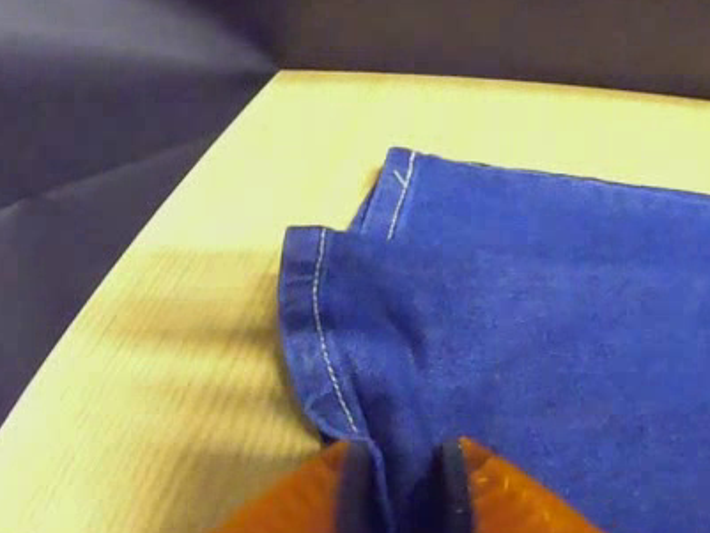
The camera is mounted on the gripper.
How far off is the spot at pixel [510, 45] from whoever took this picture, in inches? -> 11.1 inches
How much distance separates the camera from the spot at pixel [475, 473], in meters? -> 0.117 meters
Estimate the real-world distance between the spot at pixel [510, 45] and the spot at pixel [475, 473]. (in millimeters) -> 260 millimeters
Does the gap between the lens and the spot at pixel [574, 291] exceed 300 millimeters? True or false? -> false
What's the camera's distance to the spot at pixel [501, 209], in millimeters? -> 210 millimeters
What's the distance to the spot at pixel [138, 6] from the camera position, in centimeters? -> 27.7 centimeters
